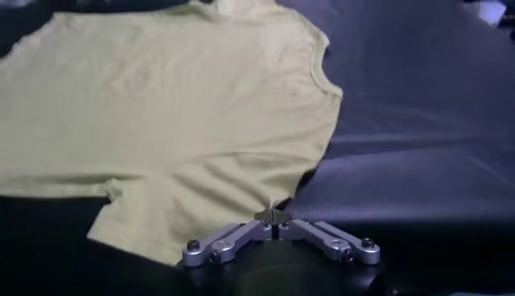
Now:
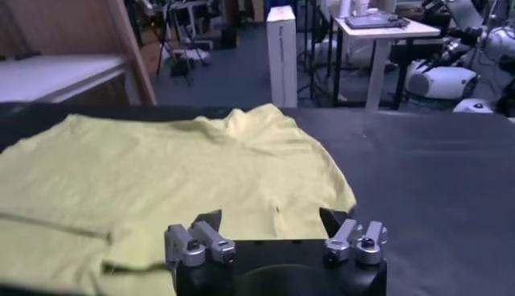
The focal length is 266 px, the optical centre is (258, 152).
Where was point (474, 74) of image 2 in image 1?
out of view
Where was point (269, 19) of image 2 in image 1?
out of view
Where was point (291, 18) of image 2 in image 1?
out of view
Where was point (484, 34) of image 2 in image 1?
out of view
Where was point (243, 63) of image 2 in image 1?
out of view
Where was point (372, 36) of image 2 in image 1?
out of view
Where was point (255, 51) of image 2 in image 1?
out of view
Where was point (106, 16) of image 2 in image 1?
out of view
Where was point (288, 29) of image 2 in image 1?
out of view
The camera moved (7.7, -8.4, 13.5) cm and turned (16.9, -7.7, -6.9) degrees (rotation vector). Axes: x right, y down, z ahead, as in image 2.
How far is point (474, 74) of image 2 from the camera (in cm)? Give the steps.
In image 1: out of view, so can't triangulate
Depth ≈ 217.1 cm
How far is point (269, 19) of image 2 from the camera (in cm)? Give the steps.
In image 1: out of view, so can't triangulate
Depth ≈ 105.3 cm
